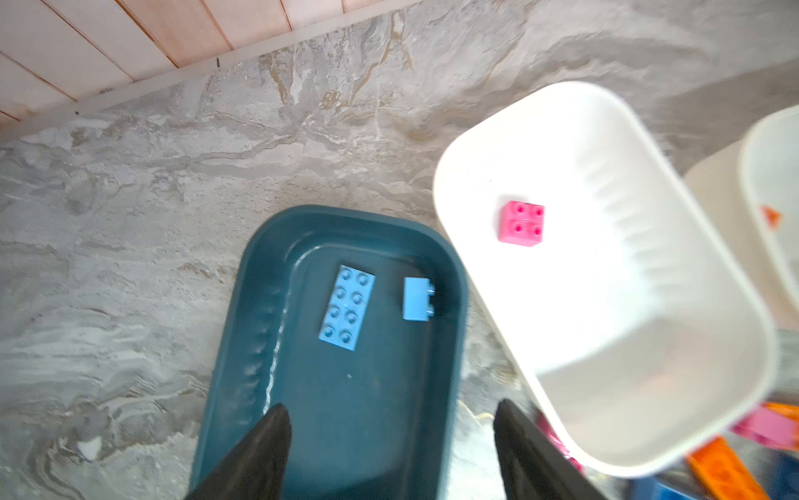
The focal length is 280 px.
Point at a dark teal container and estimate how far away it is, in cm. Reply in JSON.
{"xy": [380, 380], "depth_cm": 24.5}
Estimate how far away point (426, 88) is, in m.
0.28
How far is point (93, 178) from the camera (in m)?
0.28
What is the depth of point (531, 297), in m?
0.25
